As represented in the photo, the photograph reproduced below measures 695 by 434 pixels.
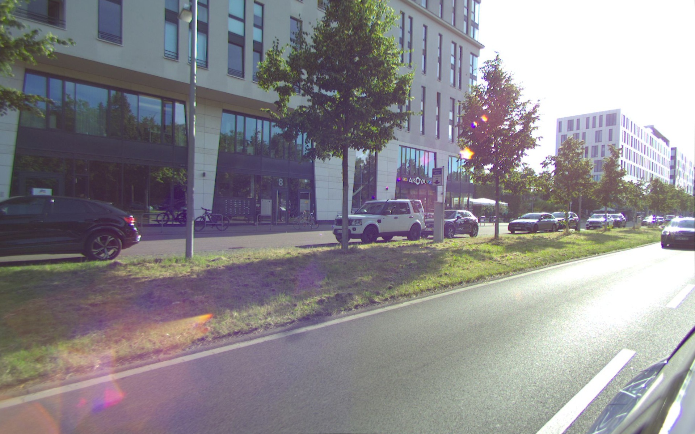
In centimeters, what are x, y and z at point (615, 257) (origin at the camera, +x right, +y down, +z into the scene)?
(943, 149, 1242)

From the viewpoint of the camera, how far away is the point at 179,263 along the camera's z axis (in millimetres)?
8054

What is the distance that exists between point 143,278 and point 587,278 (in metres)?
9.53

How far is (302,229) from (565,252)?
13.2 metres

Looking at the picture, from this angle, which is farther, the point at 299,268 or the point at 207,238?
the point at 207,238

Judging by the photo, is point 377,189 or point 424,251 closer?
point 424,251

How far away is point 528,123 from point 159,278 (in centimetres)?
1557

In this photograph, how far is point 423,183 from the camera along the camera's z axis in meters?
34.9

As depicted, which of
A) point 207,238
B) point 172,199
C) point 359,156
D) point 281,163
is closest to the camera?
point 207,238

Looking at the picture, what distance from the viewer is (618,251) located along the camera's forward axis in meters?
14.5

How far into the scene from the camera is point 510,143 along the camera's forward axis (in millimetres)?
17619

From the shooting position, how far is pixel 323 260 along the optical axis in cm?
945

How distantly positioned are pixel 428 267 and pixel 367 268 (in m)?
1.73

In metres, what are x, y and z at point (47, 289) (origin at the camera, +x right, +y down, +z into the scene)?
(-4.71, 1.18, 5.73)

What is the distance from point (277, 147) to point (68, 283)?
4677cm

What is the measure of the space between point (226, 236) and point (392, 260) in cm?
904

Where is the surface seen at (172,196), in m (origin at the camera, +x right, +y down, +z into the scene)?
(-9.45, -0.88, 19.91)

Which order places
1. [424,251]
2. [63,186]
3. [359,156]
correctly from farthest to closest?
1. [359,156]
2. [63,186]
3. [424,251]

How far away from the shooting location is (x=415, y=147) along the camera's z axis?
33.9 m

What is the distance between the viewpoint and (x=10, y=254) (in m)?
7.65

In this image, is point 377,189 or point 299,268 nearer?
point 299,268

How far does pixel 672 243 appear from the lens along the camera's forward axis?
1952 cm

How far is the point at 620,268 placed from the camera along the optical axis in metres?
9.90
